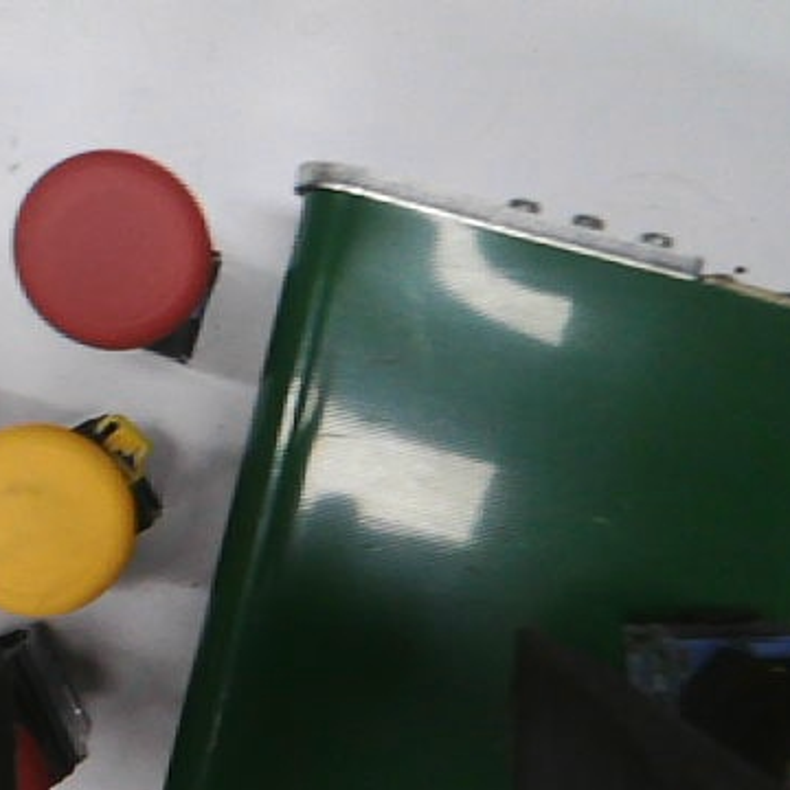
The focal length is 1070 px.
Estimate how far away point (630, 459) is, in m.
0.218
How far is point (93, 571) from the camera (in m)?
0.210
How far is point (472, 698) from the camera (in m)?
0.219
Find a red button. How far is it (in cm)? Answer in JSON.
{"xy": [110, 229], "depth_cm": 20.5}
